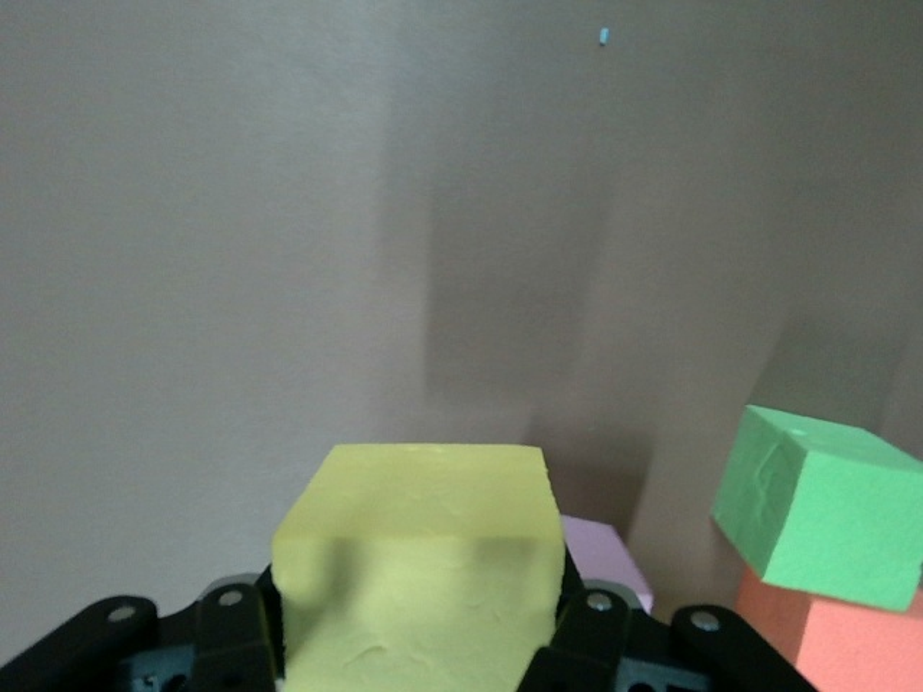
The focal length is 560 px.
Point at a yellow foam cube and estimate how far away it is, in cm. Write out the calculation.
Position in the image: (418, 554)
Opposite edges: (273, 568), (561, 568)
Size in the image = 561 - 273 = 288 px
True size ≈ 5.9 cm
Distance = focal length · true size / size in the image = 560 · 5.9 / 288 = 11.5 cm
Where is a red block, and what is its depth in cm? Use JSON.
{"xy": [851, 648], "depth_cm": 23.6}
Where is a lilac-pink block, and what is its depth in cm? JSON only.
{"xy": [600, 555], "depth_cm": 23.4}
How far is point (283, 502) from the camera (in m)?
0.270
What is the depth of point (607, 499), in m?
0.279
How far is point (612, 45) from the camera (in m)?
0.234
